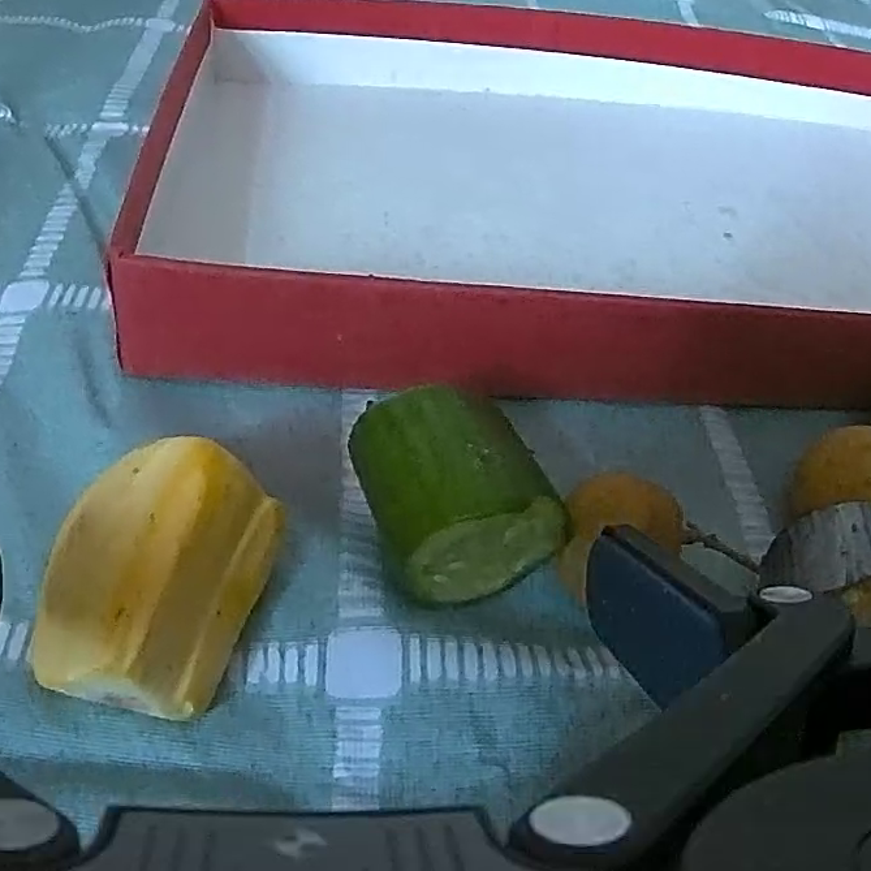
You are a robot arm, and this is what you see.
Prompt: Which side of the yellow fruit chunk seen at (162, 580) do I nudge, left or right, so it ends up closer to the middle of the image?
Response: left

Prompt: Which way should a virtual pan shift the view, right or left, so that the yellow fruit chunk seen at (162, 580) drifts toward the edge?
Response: right

